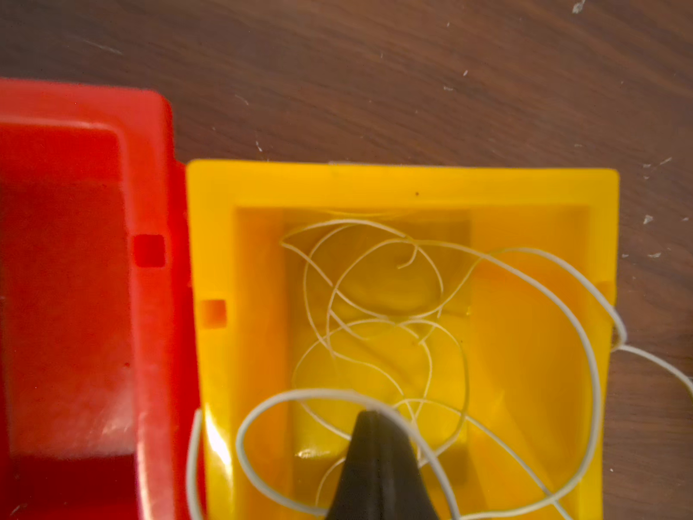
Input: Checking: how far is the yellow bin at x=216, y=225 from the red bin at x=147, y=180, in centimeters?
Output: Somewhere around 1.9 centimeters.
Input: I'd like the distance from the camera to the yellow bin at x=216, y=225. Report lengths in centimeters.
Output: The camera is 7.9 centimeters from the yellow bin at x=216, y=225.
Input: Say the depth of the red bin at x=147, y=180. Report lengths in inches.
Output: 3.0 inches from the camera.
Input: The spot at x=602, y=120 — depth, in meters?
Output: 0.178 meters or so.
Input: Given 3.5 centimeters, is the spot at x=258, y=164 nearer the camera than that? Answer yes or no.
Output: No.
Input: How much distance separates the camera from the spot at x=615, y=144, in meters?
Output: The camera is 0.180 meters from the spot at x=615, y=144.
